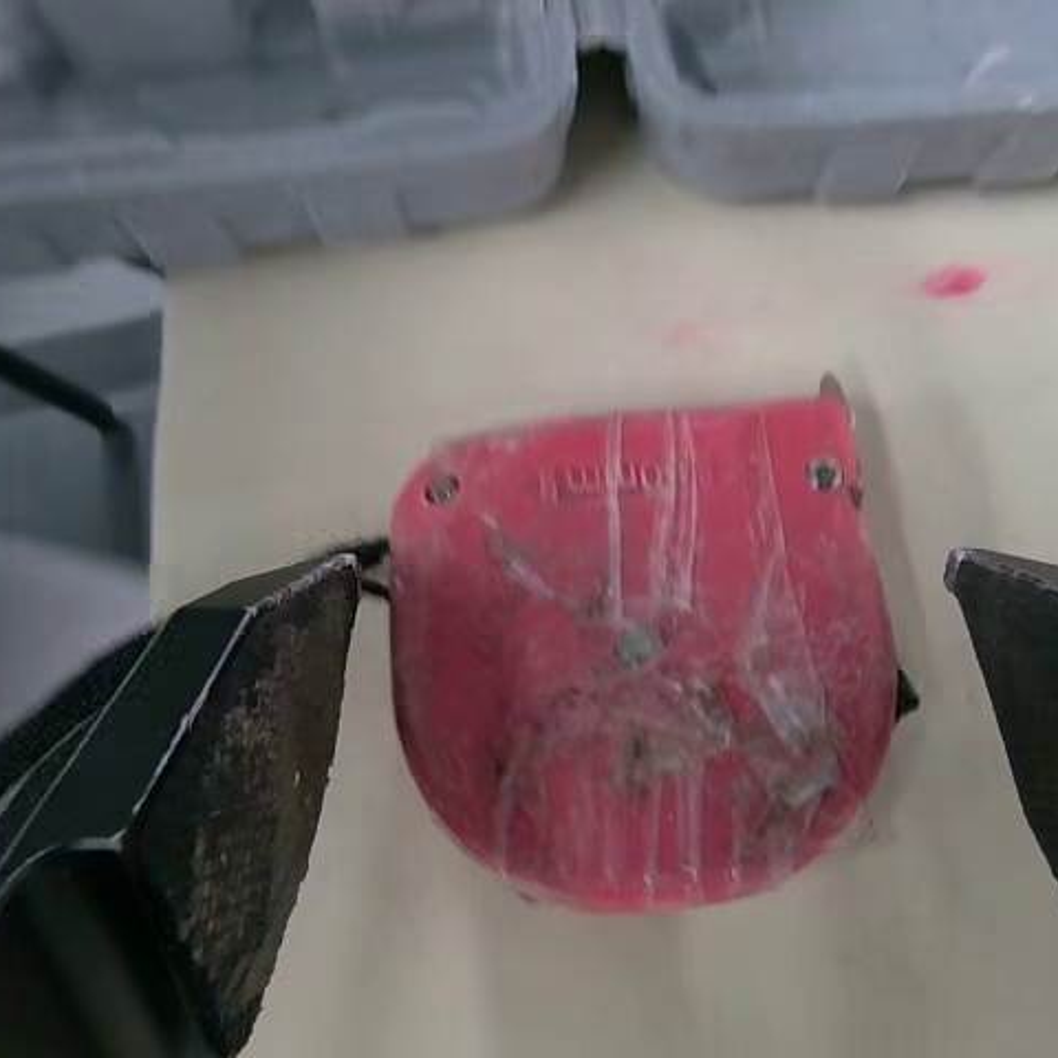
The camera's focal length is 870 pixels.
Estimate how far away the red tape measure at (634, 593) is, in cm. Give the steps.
Physical span ≈ 5.6 cm
Edge pixels: (615, 415), (669, 908)
Apparent span = √((669 - 615)² + (908 - 415)²) = 496 px
Depth = focal length · physical span / apparent span = 870 · 5.6 / 496 = 9.8 cm
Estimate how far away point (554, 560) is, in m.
0.098
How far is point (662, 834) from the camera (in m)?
0.092
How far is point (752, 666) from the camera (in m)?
0.093
